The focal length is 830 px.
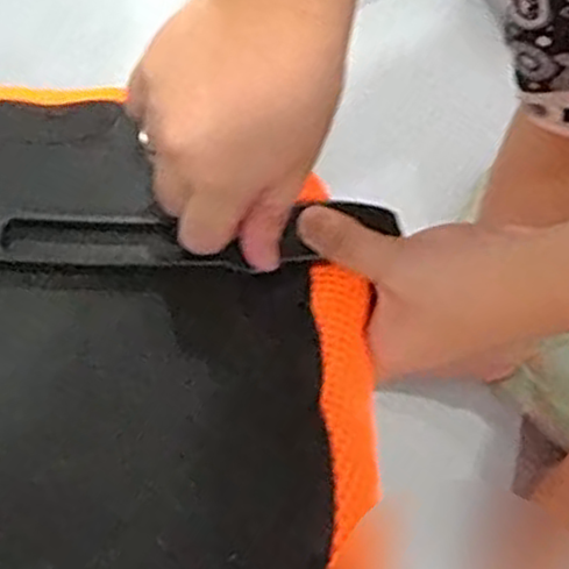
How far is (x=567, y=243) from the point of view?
32.3 centimetres

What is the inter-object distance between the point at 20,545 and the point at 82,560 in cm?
2.7

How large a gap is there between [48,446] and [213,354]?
0.267 ft

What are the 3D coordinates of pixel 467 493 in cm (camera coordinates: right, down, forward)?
(17.7, 20.5, 84.6)

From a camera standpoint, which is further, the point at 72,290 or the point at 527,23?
the point at 527,23

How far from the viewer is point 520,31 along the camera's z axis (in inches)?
20.01

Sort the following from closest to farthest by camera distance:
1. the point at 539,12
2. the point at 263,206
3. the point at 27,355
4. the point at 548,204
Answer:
the point at 263,206
the point at 27,355
the point at 539,12
the point at 548,204

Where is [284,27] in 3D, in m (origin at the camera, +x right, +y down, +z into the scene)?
(0.000, -0.093, 0.298)

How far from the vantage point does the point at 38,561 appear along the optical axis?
33.2 centimetres

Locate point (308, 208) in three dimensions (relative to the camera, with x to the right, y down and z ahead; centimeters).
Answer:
(1.0, -3.3, 36.3)

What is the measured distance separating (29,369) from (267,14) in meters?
0.187

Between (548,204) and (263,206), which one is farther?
(548,204)

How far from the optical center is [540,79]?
1.710 ft

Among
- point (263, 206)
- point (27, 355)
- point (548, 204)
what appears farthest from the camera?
point (548, 204)

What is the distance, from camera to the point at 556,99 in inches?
21.33

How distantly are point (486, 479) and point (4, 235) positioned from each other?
24.28 inches

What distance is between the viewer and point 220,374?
0.360 m

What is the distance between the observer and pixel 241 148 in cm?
30.9

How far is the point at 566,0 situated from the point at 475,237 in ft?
0.670

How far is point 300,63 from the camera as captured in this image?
0.994 ft

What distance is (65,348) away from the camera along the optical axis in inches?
14.48

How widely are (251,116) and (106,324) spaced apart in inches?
4.88

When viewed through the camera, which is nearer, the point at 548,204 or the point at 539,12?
the point at 539,12
